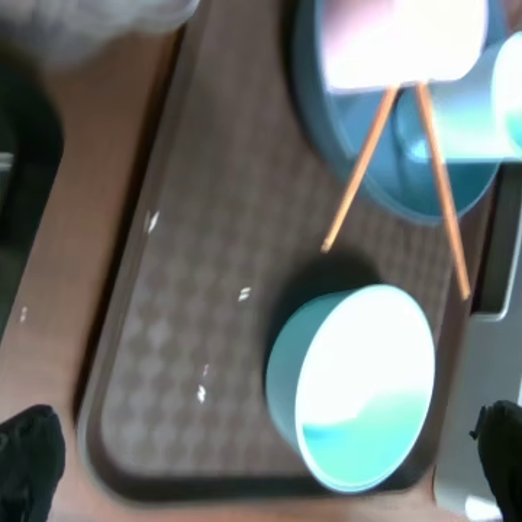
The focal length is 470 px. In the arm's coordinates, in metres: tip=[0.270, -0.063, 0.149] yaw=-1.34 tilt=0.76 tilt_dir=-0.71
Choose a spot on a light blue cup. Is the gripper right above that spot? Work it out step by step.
Light blue cup: pixel (353, 355)
Spot straight below the gripper: (59, 323)
Error right in the picture ≈ 0.191 m
Error up in the picture ≈ -0.039 m
Picture right, in the arm's axes = (cos(yaw), sin(yaw)) = (cos(-1.34), sin(-1.34)) = (0.229, -0.973)
Picture up, in the arm's axes = (-sin(yaw), cos(yaw)) = (0.973, 0.229)
Move = error right · picture right + error up · picture up = 0.191 · (0.229, -0.973) + (-0.039) · (0.973, 0.229) = (0.006, -0.195) m
Target = tip + move = (0.270, -0.063) + (0.006, -0.195) = (0.276, -0.258) m
Distance to move = √(0.006² + (-0.195)²) = 0.195 m
Lined up (within 0.02 m)? 0.195 ≥ 0.02, so no
